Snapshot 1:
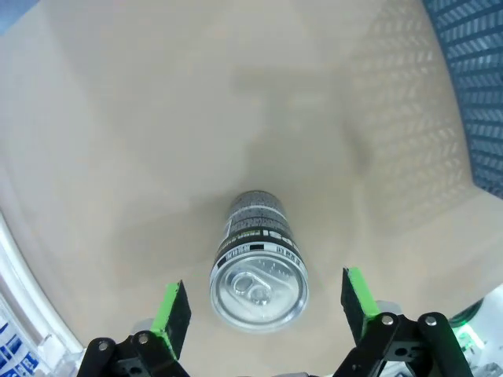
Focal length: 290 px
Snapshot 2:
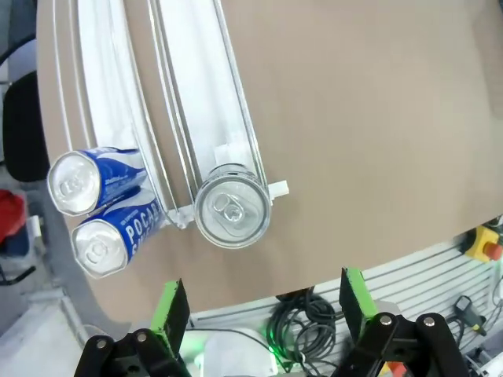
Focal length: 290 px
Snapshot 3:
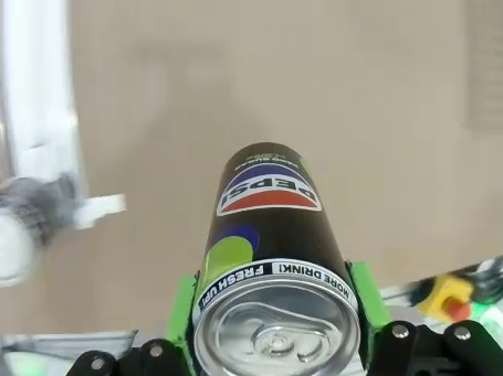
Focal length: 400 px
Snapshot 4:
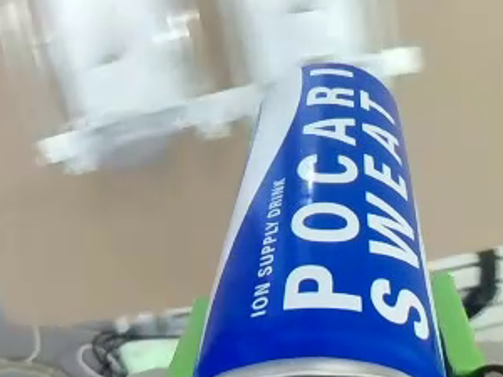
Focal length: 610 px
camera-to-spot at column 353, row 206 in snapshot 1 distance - 27.6 centimetres
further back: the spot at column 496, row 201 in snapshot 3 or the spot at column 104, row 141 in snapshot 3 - the spot at column 496, row 201 in snapshot 3
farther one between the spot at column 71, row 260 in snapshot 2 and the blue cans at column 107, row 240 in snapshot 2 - the spot at column 71, row 260 in snapshot 2
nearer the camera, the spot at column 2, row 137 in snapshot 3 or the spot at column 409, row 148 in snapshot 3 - the spot at column 2, row 137 in snapshot 3
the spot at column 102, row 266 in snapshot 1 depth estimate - 29.2 centimetres
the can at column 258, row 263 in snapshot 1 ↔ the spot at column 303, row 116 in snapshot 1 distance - 15.0 centimetres
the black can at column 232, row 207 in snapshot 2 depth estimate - 19.9 centimetres
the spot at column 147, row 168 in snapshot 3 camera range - 37.3 centimetres
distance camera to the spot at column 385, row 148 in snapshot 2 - 35.2 centimetres
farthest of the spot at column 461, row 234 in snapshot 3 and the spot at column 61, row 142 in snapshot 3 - the spot at column 461, row 234 in snapshot 3
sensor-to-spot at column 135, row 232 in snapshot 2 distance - 23.0 centimetres
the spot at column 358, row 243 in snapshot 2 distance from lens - 37.4 centimetres
